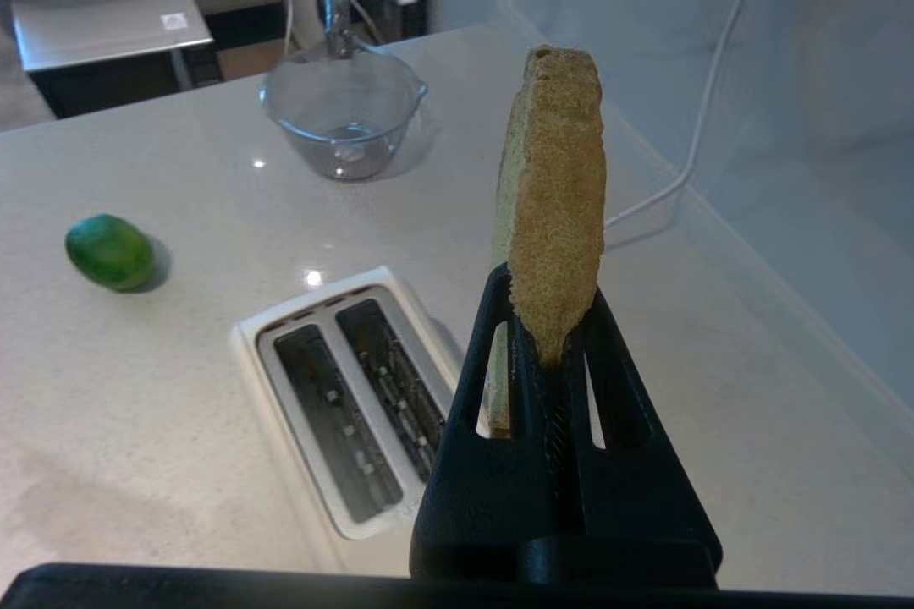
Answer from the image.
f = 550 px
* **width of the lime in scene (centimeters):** 8.1
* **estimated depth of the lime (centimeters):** 49.0
